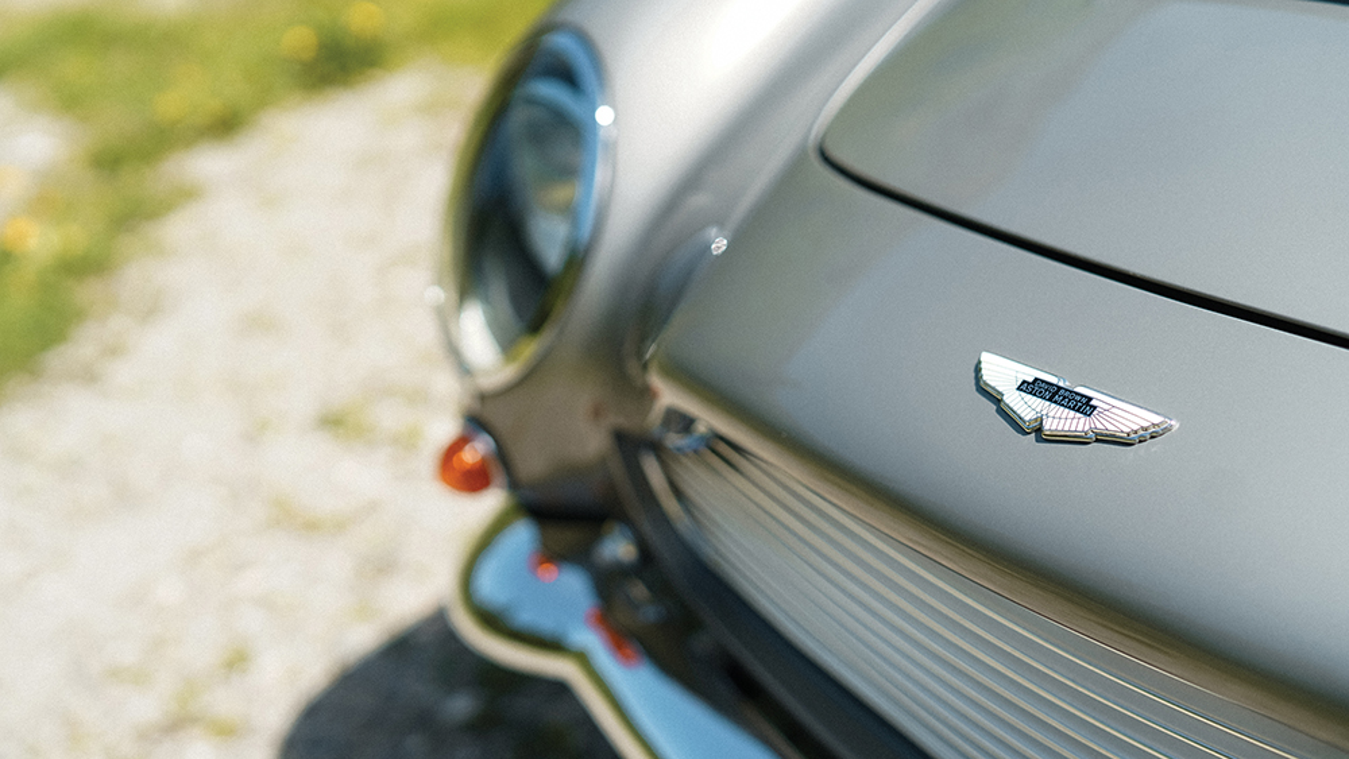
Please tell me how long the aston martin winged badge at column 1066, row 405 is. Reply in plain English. It's about 9.8 centimeters long.
